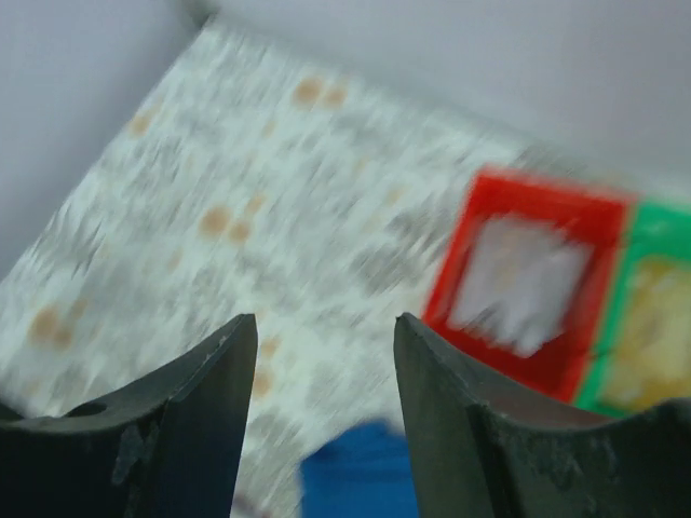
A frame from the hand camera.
- more distant of pixel x=140, y=75 / pixel x=653, y=390: pixel x=140, y=75
- depth at pixel x=525, y=368: 395 mm
- pixel x=68, y=276 depth estimate: 598 mm
- depth reading for pixel x=53, y=101: 607 mm
- pixel x=97, y=410 depth: 71 mm
- camera-to-pixel x=201, y=423 distance: 84 mm
